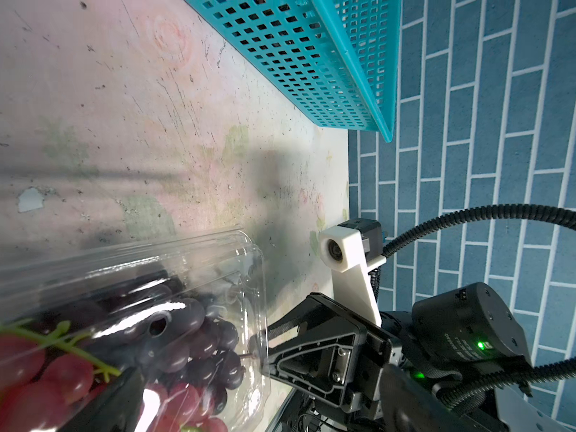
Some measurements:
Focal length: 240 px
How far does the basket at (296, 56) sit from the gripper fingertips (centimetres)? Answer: 22.9 cm
